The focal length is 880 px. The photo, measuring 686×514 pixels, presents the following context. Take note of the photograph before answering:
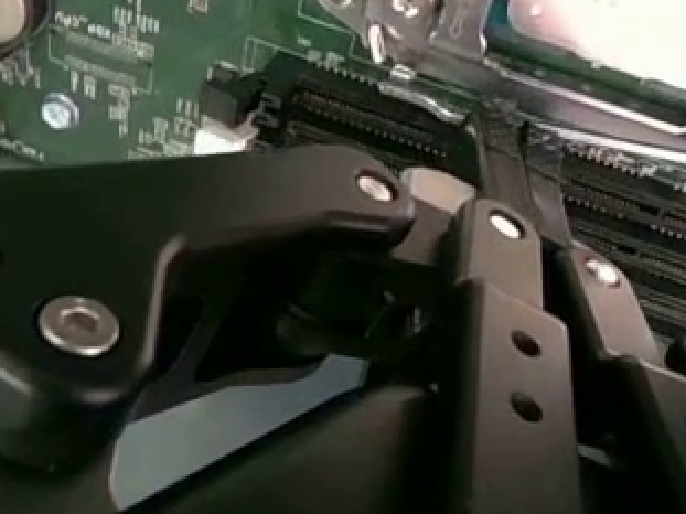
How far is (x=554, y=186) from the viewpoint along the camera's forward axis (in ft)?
0.464

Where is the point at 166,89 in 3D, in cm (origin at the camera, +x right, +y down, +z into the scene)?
(-3.4, -3.3, 17.5)

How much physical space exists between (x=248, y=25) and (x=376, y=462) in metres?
0.104

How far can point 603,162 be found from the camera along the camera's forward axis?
0.511ft

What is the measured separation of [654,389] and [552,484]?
2.7 cm

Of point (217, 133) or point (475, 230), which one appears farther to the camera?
point (217, 133)

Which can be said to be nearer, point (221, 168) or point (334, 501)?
point (334, 501)

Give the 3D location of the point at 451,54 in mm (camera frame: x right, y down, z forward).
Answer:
(18, -34, 146)

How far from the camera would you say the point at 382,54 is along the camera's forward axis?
149 millimetres

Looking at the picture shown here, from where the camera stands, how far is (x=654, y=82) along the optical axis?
0.454ft

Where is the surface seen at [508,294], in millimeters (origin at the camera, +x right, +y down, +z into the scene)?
(19, 4, 102)

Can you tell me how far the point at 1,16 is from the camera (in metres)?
0.168

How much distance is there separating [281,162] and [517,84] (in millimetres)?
57

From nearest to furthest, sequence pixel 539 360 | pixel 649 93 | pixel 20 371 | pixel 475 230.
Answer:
pixel 20 371
pixel 539 360
pixel 475 230
pixel 649 93

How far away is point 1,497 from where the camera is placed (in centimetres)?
7.1

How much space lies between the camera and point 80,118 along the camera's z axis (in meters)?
0.186

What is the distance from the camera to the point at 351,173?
0.113m

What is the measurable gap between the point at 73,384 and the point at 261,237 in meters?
0.031

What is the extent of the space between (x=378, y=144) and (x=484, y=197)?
3.8 centimetres

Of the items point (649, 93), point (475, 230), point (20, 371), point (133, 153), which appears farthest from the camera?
point (133, 153)

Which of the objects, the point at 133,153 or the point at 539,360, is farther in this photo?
the point at 133,153

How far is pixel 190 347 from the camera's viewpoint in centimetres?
9.8
